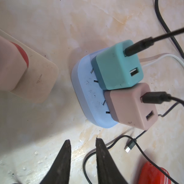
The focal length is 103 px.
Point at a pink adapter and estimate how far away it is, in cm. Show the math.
Pixel: (131, 109)
Edge pixels: (126, 88), (138, 128)
Size in the image = √((138 − 126)² + (128 − 88)²) = 42 px
Real size ≈ 3.9 cm
Distance = focal length × real size ÷ size in the image = 103 × 3.9 ÷ 42 = 9.6 cm
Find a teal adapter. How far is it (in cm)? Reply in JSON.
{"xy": [117, 67], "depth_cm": 9.7}
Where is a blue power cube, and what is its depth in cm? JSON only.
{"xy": [85, 89], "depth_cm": 12.8}
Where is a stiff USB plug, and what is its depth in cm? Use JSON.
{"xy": [155, 97], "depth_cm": 8.6}
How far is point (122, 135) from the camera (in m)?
0.182
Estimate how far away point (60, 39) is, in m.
0.151
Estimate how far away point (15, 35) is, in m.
0.127
